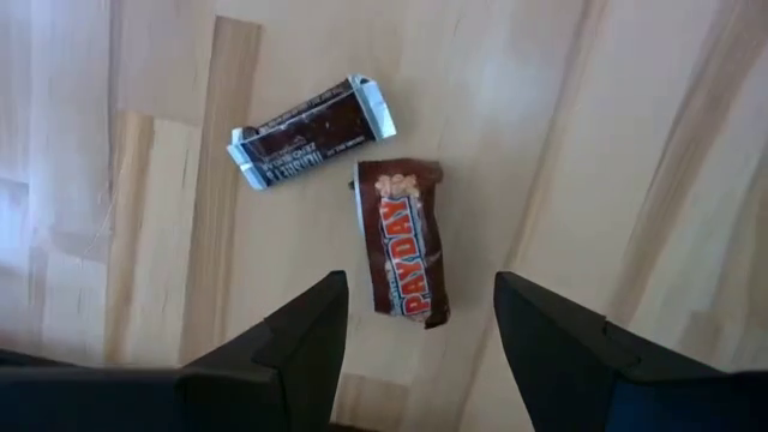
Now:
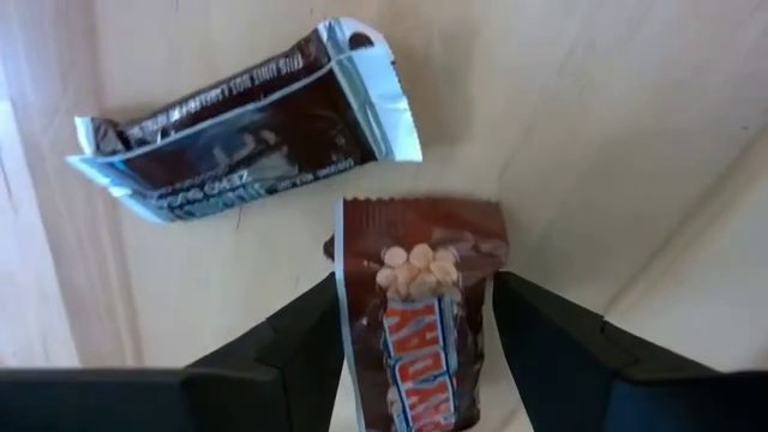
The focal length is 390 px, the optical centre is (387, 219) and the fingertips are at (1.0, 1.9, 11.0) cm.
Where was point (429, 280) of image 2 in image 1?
[402, 186]
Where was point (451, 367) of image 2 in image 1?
[422, 252]
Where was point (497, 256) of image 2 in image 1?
[437, 177]
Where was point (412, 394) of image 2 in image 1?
[399, 267]
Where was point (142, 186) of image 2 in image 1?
[261, 154]
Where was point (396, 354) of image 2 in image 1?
[388, 235]
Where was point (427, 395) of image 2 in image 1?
[409, 269]
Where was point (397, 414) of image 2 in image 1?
[392, 281]
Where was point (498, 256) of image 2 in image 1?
[438, 177]
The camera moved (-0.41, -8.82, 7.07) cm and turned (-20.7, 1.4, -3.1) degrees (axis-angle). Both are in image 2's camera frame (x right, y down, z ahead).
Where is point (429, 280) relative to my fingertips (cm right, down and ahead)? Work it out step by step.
Match in image 1: (402, 186)
Lens distortion: small
With the camera's turn undone = (402, 186) rotated by (20.7, -1.4, 3.1) degrees = (399, 34)
Shift in y = 34 - 280 = -246 px
Pixels from centre = 34 - 219 = -185 px
Depth = (focal length * move down - pixels from centre * move ahead) / shift = (390 * (-8.82) - (-185) * 7.07) / (-246) = (-3439.8 - (-1307.95)) / (-246) = -2131.85 / (-246) = 8.7 cm
Right of the camera = (x - centre x) * depth / focal length = (429 - 387) * 8.7 / 390 = 0.9 cm
Down from the camera = (y - centre y) * depth / focal length = (280 - 219) * 8.7 / 390 = 1.4 cm
Offset = (right, down, depth) - fingertips = (0.9, 1.4, 8.7) - (1.0, 1.9, 11.0) = (-0.1, -0.5, -2.3) cm
Would the fingertips close on that exact spot? maybe
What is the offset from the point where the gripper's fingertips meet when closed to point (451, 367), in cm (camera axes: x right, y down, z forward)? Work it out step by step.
Match in image 1: (422, 252)
Lens distortion: small
With the camera's turn undone = (422, 252) rotated by (20.7, -1.4, 3.1) degrees = (415, 110)
Shift in y = 110 - 367 = -257 px
Pixels from centre = 110 - 219 = -109 px
Depth = (focal length * move down - pixels from centre * move ahead) / shift = (390 * (-8.82) - (-109) * 7.07) / (-257) = (-3439.8 - (-770.63)) / (-257) = -2669.17 / (-257) = 10.4 cm
Right of the camera = (x - centre x) * depth / focal length = (451 - 387) * 10.4 / 390 = 1.7 cm
Down from the camera = (y - centre y) * depth / focal length = (367 - 219) * 10.4 / 390 = 3.9 cm
Offset = (right, down, depth) - fingertips = (1.7, 3.9, 10.4) - (1.0, 1.9, 11.0) = (0.7, 2.0, -0.6) cm
Would the fingertips close on that exact spot? maybe
